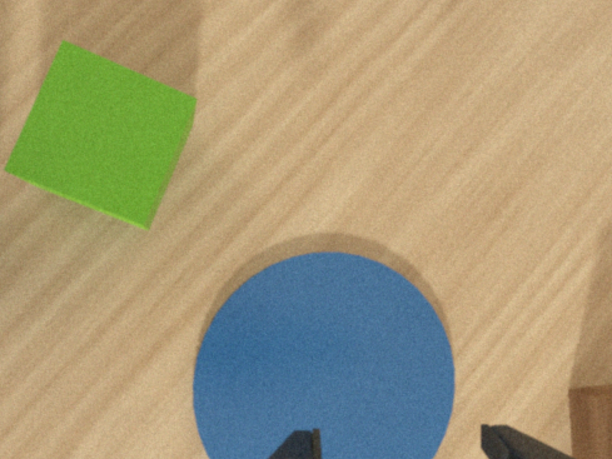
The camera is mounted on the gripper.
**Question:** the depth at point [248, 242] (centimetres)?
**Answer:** roughly 23.1 centimetres

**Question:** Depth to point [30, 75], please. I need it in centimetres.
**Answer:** roughly 21.8 centimetres

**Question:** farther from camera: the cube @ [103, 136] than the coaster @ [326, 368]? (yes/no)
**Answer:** no

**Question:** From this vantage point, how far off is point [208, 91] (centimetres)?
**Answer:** roughly 23.1 centimetres

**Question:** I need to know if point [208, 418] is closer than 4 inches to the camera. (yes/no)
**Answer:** no

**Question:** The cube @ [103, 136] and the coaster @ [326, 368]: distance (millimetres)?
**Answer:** roughly 112 millimetres

